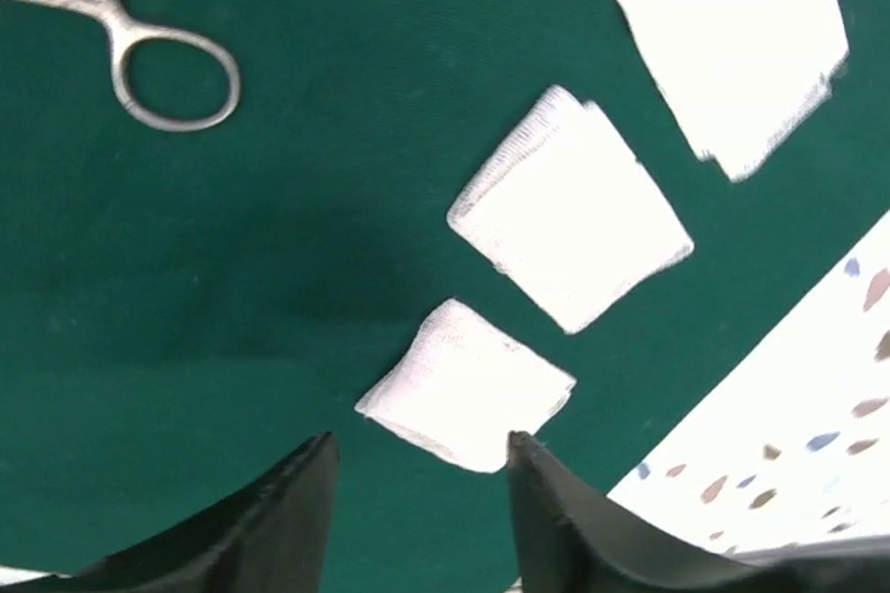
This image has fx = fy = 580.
- Is the scissors located at column 126, row 31 on the left or right of the gripper as seen in the photo? Return JSON.
- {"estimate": "left"}
- How deep is the scissors located at column 126, row 31 relative to the fingertips, in the gripper's pointing direction (cm)? Return JSON.
- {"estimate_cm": 4.8}
